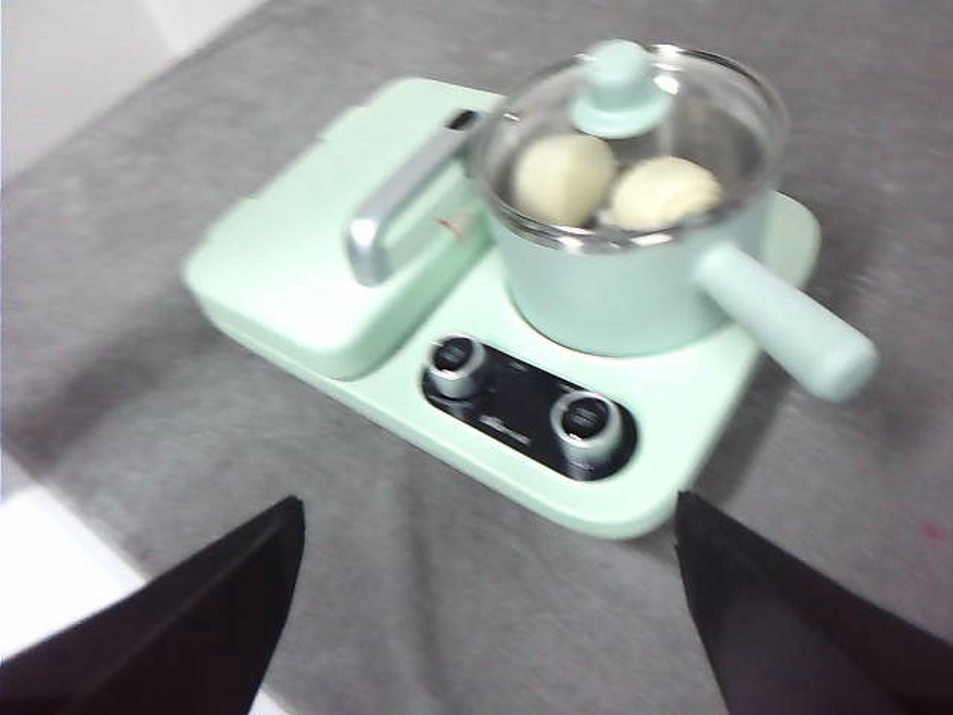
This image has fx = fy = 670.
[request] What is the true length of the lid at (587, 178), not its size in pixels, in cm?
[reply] Somewhere around 15.5 cm.
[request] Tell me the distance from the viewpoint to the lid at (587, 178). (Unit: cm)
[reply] 38.0 cm.
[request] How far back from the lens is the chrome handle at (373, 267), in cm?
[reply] It's about 39.3 cm away.
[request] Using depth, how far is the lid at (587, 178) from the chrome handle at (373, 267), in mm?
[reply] Straight line: 133 mm.
